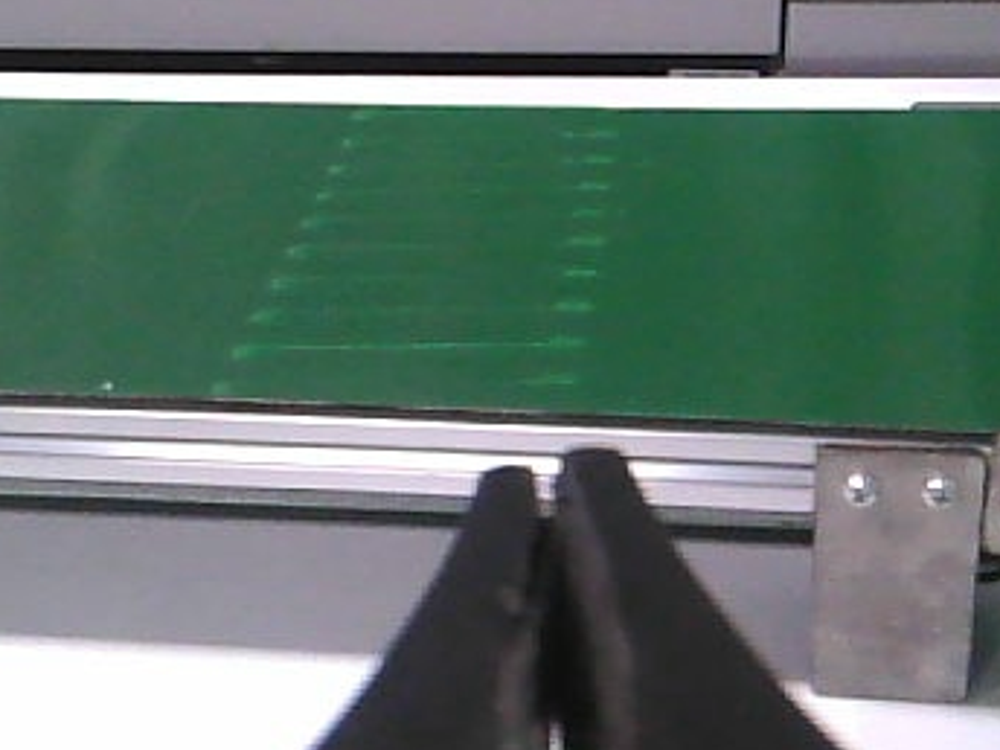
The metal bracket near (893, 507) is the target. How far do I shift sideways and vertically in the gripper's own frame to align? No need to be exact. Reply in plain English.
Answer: You'd move 7 centimeters to the right and 9 centimeters down.
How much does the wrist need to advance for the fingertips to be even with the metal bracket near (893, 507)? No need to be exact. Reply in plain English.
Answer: The metal bracket near (893, 507) is 14 centimeters ahead.
